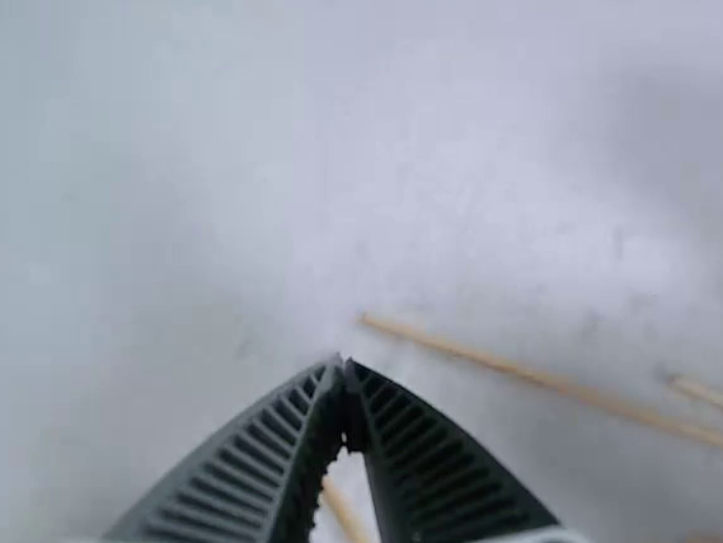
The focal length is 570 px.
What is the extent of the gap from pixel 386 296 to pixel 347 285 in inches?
0.67

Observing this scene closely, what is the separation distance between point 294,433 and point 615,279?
168 millimetres

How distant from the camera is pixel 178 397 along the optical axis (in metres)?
0.220

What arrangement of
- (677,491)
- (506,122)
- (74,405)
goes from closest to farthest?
1. (677,491)
2. (74,405)
3. (506,122)

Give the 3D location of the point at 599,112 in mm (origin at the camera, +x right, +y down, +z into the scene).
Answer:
(109, -73, 261)

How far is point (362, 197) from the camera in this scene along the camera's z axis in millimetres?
252

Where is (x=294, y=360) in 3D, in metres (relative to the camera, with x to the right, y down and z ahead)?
(-0.026, 0.034, 0.222)

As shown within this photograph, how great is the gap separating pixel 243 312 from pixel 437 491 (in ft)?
0.513

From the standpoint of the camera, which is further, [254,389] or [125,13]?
[125,13]

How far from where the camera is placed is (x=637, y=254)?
0.229 m

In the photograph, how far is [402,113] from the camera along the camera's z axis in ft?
0.887

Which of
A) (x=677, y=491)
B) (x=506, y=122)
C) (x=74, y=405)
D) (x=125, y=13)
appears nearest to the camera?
(x=677, y=491)

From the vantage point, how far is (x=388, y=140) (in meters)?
0.264

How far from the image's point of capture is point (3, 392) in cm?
22.8

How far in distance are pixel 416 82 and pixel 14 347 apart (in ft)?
0.692

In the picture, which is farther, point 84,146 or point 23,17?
point 23,17

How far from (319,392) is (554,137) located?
0.192 meters

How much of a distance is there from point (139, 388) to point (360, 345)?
0.283 ft

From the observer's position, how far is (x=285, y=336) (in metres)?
0.227

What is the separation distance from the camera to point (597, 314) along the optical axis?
219mm

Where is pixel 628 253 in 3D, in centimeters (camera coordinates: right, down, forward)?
(10.7, -0.7, 22.9)

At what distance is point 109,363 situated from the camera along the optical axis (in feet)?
0.751

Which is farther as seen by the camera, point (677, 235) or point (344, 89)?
point (344, 89)
